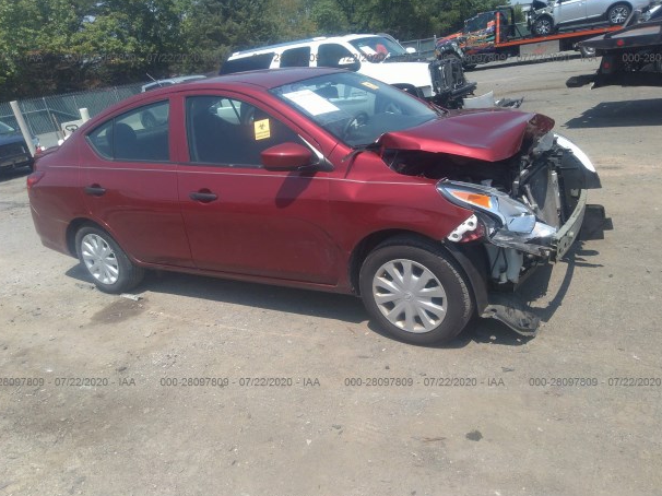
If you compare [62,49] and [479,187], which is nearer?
[479,187]

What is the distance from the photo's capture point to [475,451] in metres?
3.20

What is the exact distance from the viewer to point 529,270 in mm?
4174

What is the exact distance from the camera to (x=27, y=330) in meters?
5.47

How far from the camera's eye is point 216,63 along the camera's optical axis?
40.0 metres

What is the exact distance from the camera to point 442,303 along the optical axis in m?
4.00

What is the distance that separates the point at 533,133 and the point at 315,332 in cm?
213

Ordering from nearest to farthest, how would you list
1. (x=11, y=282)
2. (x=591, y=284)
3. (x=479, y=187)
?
(x=479, y=187) < (x=591, y=284) < (x=11, y=282)

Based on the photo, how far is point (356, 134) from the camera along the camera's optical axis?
14.7ft

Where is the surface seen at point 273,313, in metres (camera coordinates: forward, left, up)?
(5.08, 0.46, -0.52)

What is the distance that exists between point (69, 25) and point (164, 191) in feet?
103

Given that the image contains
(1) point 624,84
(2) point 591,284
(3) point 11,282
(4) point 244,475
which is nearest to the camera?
(4) point 244,475

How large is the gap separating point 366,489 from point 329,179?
1991 mm

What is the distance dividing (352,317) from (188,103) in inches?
80.6

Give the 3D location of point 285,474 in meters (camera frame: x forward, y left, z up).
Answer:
(3.22, 0.23, -1.14)

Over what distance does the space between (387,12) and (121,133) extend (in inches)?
1870

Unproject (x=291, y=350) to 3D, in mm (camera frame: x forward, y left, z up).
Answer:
(4459, 278, -713)

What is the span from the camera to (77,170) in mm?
5638

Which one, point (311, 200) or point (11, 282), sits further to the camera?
point (11, 282)

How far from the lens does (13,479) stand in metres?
3.51

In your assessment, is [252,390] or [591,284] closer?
[252,390]

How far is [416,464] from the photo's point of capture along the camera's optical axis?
3.17 meters

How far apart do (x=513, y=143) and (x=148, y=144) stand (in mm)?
2866
